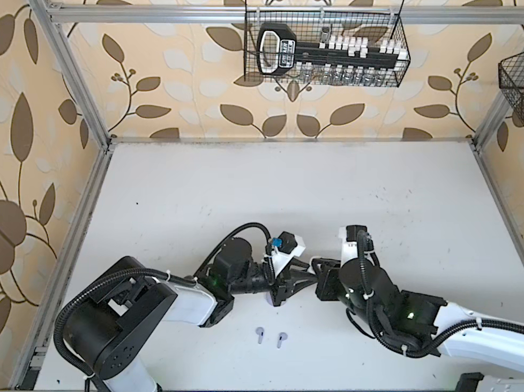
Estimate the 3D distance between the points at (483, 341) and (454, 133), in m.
0.87
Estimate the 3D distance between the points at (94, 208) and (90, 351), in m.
0.69
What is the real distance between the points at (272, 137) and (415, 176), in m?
0.44
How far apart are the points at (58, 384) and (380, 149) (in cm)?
101.7
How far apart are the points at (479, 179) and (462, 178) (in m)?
0.05
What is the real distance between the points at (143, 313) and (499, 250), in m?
0.89
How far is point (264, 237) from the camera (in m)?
0.75
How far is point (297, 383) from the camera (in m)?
0.80
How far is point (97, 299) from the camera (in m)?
0.50
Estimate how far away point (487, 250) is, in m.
0.98
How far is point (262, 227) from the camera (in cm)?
77.2
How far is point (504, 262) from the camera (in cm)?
96.2
